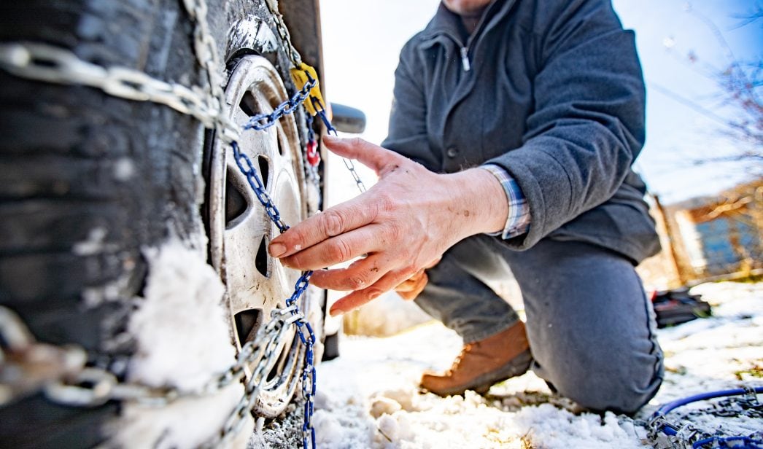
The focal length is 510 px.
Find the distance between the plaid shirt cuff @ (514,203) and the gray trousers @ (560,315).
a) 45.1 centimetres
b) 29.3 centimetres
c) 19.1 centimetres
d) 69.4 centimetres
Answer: b
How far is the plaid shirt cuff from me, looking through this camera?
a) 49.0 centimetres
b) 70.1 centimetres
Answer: b
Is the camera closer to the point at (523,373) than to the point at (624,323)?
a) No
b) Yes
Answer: a
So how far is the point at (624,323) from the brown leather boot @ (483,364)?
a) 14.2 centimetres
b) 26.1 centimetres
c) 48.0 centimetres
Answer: b
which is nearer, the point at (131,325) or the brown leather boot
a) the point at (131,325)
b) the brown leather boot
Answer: a
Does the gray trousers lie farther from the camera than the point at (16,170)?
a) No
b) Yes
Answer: b
